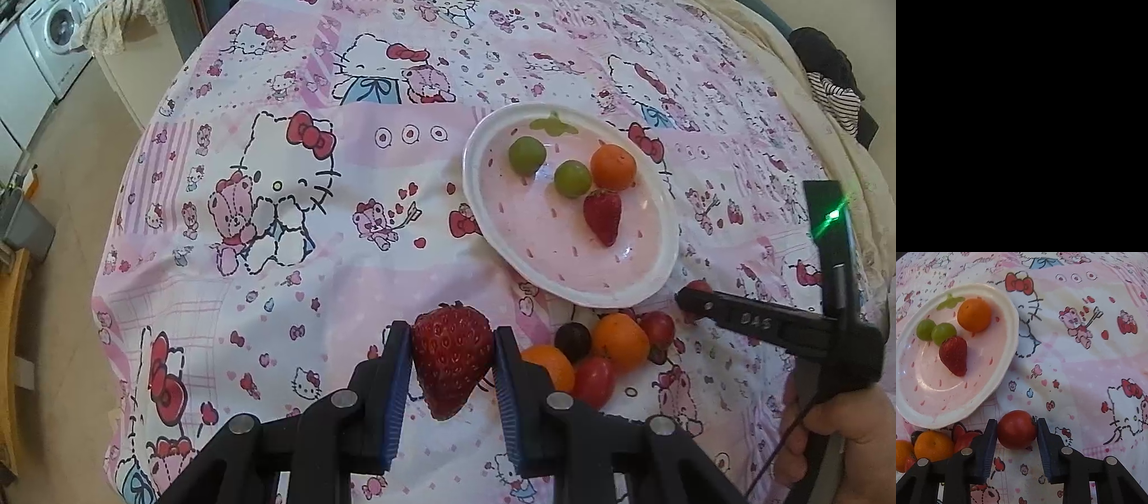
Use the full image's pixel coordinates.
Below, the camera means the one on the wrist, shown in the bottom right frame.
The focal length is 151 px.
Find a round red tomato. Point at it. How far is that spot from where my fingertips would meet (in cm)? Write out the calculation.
Where the fingertips would meet: pixel (1018, 426), depth ≈ 12.9 cm
Round red tomato: pixel (1017, 429), depth ≈ 10.4 cm
Forward = object depth - fingertip depth = 10.4 - 12.9 = -2.5 cm
Right of the fingertips ≈ -0.1 cm
Down from the fingertips ≈ -0.5 cm
Straight-line distance = √(forward² + right² + down²) = √((-2.5)² + (-0.1)² + (-0.5)²) = 2.6 cm
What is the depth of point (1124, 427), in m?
0.097
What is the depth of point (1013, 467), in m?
0.119
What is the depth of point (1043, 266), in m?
0.164
